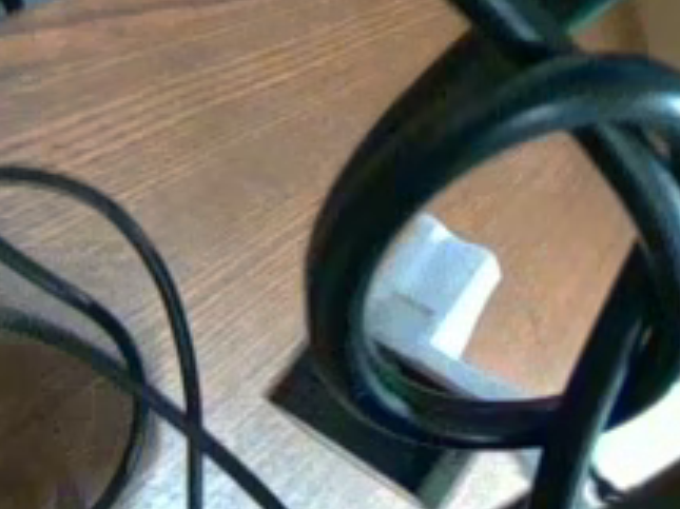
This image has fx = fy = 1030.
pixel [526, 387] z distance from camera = 45.9 centimetres.
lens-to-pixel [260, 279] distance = 31.2 centimetres.
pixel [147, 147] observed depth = 28.4 centimetres.
